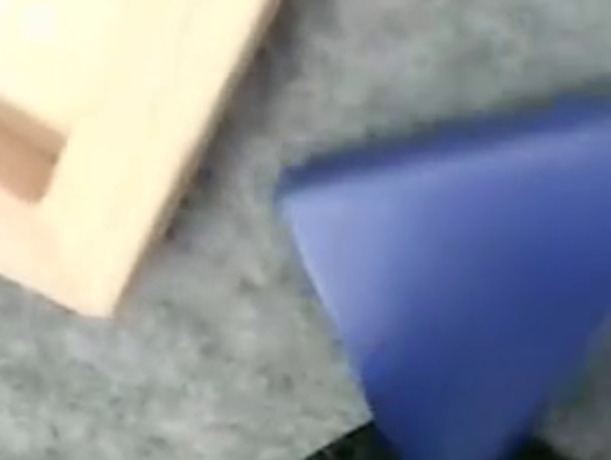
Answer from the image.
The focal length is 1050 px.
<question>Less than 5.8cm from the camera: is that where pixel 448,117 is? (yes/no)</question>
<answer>No</answer>
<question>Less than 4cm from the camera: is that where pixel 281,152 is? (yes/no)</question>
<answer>No</answer>
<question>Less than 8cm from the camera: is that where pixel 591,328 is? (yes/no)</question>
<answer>No</answer>
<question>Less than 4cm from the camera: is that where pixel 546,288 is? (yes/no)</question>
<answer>No</answer>
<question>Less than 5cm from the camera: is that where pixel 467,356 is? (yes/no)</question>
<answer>No</answer>
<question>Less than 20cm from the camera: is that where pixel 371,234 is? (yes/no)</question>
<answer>Yes</answer>
